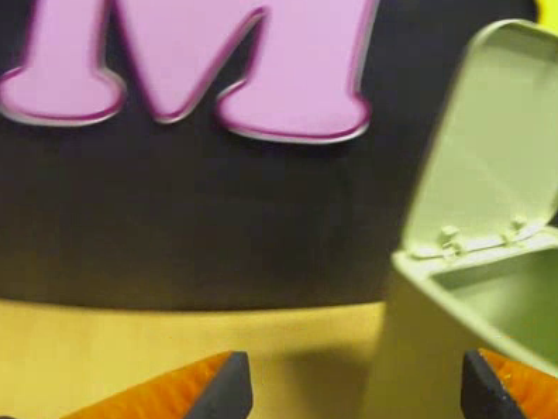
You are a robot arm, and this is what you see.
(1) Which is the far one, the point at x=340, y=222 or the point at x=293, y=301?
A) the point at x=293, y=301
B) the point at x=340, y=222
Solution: A
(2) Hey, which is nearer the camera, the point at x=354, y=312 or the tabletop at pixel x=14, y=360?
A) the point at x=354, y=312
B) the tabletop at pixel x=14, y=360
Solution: B
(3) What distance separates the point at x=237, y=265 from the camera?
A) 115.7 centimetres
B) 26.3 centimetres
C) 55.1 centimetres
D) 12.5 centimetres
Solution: C
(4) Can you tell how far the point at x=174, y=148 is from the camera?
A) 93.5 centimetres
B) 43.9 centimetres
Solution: B
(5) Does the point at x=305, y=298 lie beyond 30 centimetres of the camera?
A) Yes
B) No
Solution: A
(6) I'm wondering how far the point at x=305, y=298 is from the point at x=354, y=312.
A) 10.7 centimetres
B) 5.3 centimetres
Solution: A
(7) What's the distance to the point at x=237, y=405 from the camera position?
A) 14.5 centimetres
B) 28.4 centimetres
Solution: A
